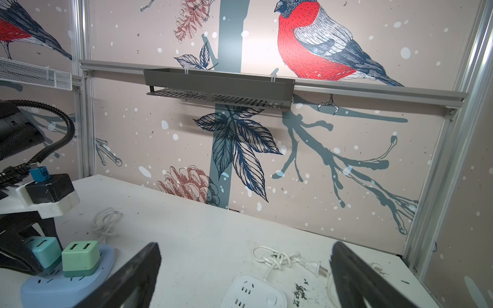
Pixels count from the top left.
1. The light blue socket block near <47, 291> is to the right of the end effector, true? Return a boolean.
false
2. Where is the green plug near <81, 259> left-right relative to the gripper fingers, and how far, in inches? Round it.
Close to 10 inches left.
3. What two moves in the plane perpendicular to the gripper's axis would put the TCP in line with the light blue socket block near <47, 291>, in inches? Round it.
It's 12 inches left and 8 inches down in the gripper's frame.
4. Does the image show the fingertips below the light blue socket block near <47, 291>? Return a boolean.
False.
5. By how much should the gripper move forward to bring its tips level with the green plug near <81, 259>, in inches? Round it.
5 inches in the pointing direction.
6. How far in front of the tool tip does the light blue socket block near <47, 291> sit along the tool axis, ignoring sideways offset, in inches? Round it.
3 inches in the pointing direction.
